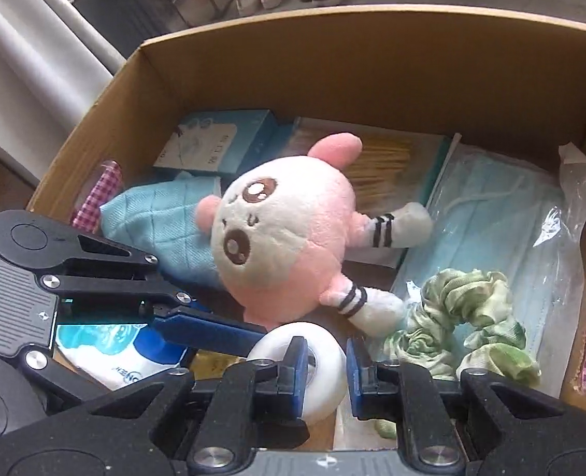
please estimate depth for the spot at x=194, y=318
That's 6.5 in.
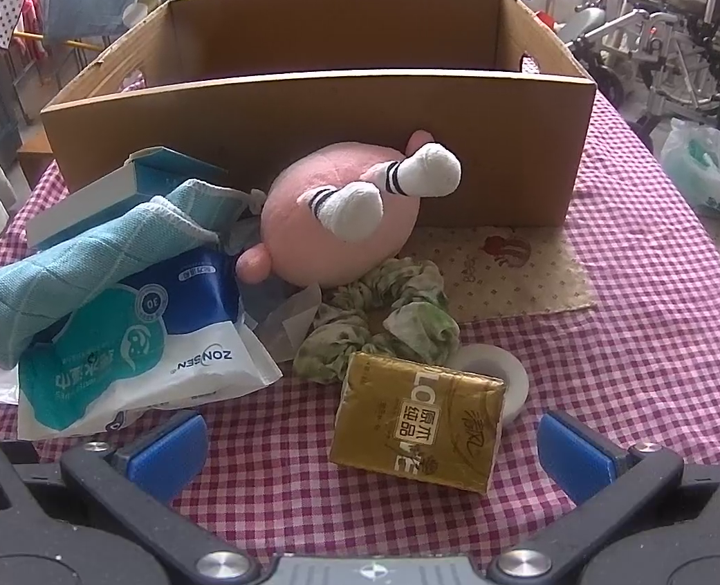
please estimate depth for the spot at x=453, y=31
That's 19.5 in.
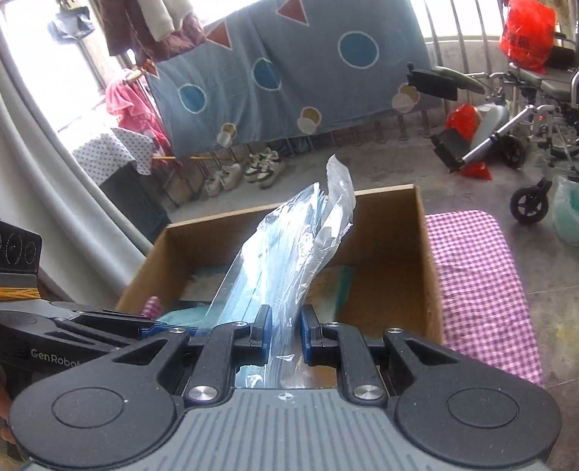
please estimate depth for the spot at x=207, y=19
That's 48.9 in.
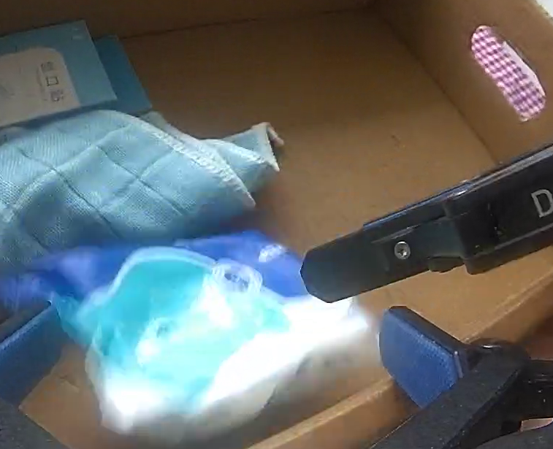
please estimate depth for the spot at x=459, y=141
That's 15.1 in.
